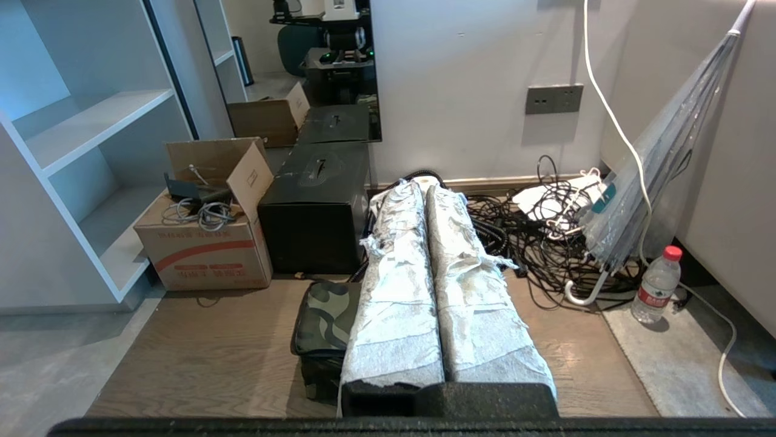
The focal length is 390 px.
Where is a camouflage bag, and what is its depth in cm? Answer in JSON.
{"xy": [330, 301], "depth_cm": 82.0}
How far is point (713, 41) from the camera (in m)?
0.83
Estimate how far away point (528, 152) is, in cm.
136.2
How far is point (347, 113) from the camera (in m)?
1.53
